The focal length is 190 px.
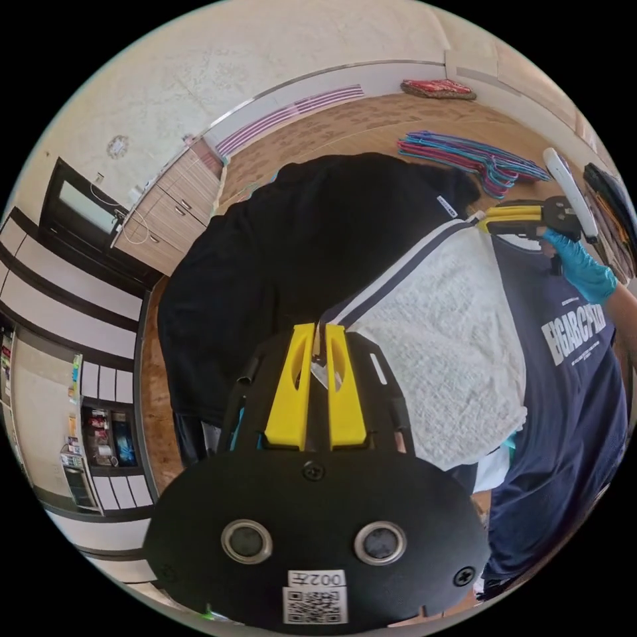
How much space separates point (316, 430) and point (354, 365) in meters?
0.14

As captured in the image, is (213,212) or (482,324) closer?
(482,324)

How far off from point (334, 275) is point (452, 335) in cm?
16.6

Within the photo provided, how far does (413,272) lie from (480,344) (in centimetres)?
11.5

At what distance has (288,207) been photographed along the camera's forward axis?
30.6 centimetres

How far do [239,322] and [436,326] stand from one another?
0.27m

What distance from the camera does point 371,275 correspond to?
22.9 cm

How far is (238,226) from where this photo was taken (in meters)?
0.34

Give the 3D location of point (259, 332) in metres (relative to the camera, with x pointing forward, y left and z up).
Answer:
(0.254, 0.088, -0.013)

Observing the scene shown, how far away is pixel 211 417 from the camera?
0.818 ft

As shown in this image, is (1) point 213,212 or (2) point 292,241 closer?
(2) point 292,241

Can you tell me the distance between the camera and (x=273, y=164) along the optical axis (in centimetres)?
71.1

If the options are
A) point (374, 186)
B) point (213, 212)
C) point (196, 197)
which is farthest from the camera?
point (196, 197)

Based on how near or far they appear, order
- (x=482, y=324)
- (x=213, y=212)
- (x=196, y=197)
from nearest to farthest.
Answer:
(x=482, y=324)
(x=213, y=212)
(x=196, y=197)

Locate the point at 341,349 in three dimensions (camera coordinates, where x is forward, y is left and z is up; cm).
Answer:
(9.9, -1.1, -1.4)

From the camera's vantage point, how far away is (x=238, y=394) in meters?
0.07

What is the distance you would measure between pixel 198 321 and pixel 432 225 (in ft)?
1.35

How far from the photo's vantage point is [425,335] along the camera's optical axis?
0.19 meters

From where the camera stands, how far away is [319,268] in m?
0.26

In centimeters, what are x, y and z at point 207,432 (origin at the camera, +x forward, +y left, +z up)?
(24.0, 18.6, -17.8)

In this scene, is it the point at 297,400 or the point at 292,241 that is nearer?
the point at 297,400

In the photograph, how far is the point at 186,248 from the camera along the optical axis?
139.5 cm

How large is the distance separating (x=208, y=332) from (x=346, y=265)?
250 mm
